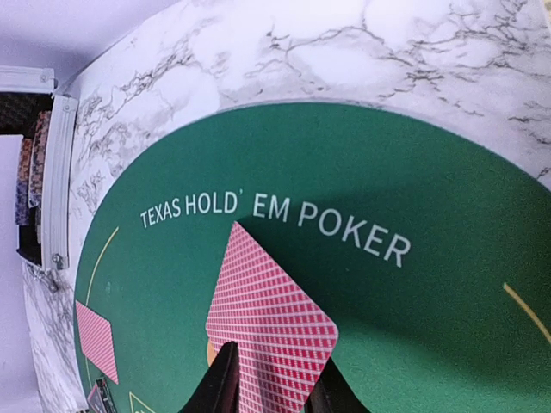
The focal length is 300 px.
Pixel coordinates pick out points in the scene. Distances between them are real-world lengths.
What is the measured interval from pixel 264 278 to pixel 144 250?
0.117m

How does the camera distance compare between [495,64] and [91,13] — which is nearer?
[495,64]

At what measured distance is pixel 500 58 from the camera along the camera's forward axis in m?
0.080

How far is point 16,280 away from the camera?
503 millimetres

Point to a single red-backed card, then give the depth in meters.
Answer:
[271,323], 0.091 meters

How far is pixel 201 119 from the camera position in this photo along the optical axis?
0.535 feet

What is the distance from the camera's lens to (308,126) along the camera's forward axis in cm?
12.4

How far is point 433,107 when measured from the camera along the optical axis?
96 mm

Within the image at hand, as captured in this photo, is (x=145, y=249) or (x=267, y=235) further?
(x=145, y=249)

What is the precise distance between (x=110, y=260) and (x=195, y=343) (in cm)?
11.0

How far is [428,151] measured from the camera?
96 millimetres

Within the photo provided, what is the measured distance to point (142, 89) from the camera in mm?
210

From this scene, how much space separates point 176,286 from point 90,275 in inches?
5.33

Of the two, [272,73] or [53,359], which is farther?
[53,359]

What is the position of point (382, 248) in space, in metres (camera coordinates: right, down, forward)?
(0.042, 0.016, 0.103)

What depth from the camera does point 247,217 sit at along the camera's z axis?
13.9 cm

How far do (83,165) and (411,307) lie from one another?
312mm

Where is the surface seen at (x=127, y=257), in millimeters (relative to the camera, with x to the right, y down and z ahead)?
(-103, 39, 199)
